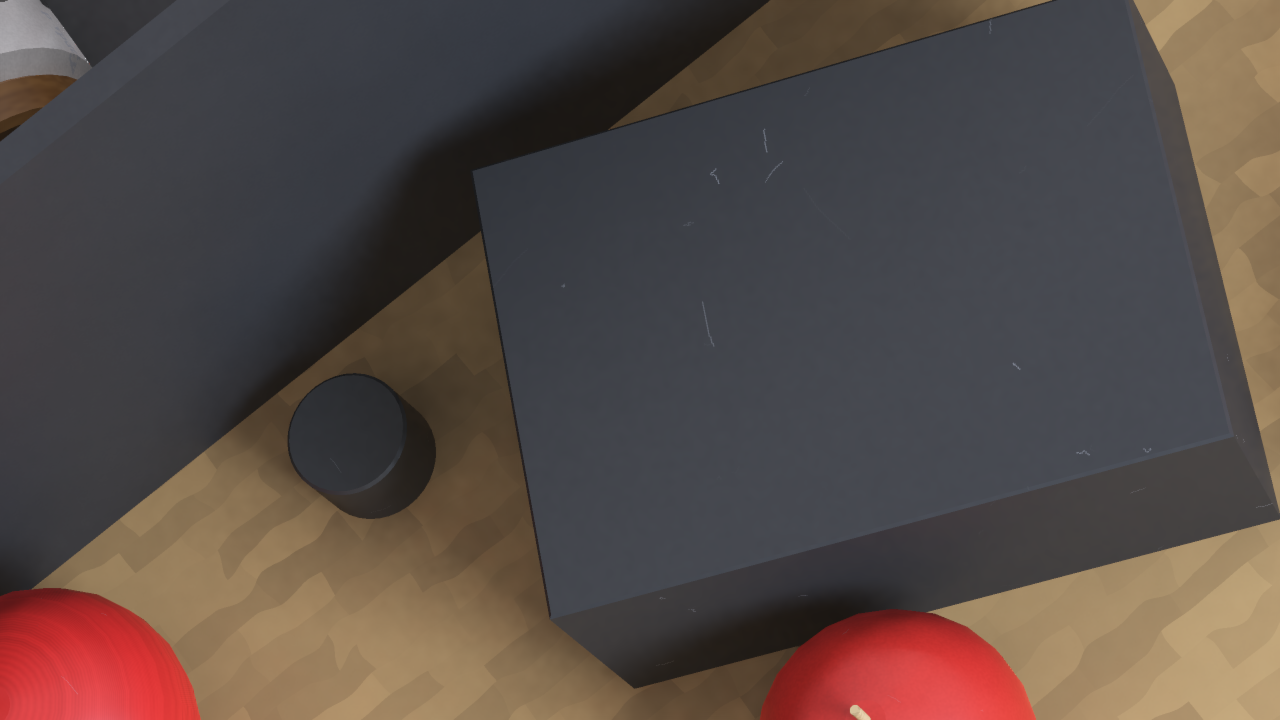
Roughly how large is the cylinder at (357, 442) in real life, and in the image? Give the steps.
Physical size ≈ 3.9 cm
Opposite edges: (304, 398), (419, 494)
Apparent size = √((419 − 304)² + (494 − 398)²) = 150 px
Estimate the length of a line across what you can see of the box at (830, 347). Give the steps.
Physical size ≈ 18.0 cm
Opposite edges: (516, 430), (1214, 247)
Apparent size = √((1214 − 516)² + (430 − 247)²) = 722 px
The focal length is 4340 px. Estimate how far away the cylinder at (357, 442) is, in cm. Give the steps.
Depth = focal length × physical size ÷ apparent size = 4340 × 3.9 ÷ 150 = 112.8 cm
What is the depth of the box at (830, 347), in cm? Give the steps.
Depth = focal length × physical size ÷ apparent size = 4340 × 18.0 ÷ 722 = 108.2 cm
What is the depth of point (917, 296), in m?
1.04
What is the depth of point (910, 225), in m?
1.05
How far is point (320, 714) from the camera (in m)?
1.14
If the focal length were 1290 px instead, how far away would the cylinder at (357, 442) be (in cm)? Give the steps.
Depth = focal length × physical size ÷ apparent size = 1290 × 3.9 ÷ 150 = 33.5 cm
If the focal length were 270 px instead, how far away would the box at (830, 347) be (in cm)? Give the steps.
Depth = focal length × physical size ÷ apparent size = 270 × 18.0 ÷ 722 = 6.7 cm
